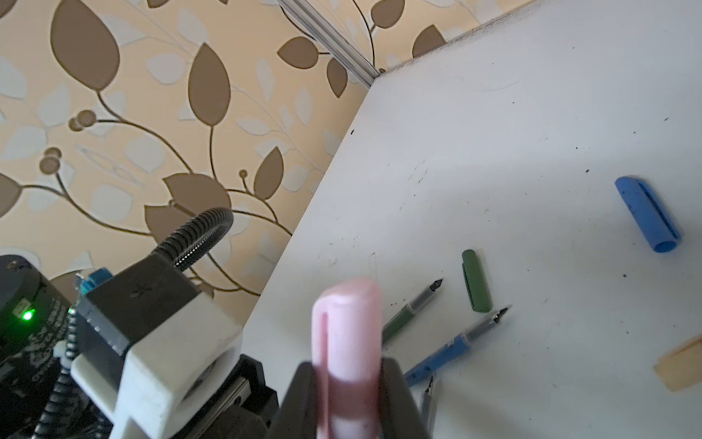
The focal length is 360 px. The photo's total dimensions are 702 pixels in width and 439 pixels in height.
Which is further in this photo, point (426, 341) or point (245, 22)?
point (245, 22)

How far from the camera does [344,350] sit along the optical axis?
0.292 feet

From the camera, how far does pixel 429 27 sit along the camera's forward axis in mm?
646

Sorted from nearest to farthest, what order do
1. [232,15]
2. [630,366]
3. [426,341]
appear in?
[630,366]
[426,341]
[232,15]

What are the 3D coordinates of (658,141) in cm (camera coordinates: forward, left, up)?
(26.8, -23.1, 5.6)

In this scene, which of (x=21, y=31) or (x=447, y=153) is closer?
(x=447, y=153)

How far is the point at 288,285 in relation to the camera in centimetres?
62.6

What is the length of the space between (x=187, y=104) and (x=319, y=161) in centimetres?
30.2

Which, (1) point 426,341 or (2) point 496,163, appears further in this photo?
(2) point 496,163

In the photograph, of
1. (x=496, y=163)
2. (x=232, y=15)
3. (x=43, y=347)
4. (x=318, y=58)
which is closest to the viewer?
(x=43, y=347)

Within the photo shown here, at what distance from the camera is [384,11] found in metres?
0.664

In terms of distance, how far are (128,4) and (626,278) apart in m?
0.804

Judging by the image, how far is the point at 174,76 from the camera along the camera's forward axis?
661 mm

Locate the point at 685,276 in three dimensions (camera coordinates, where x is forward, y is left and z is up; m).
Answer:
(0.224, -0.201, -0.031)

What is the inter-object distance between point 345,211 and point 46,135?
0.508m

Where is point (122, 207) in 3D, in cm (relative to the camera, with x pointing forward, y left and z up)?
(63.9, 40.9, 2.2)

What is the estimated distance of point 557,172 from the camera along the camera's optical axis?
323mm

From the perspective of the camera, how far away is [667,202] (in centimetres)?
24.7

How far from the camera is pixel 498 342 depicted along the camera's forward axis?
0.297 metres

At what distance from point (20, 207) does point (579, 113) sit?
785 millimetres

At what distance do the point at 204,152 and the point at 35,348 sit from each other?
0.582 meters

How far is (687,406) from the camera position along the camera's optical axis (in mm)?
202

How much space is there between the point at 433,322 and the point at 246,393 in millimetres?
206
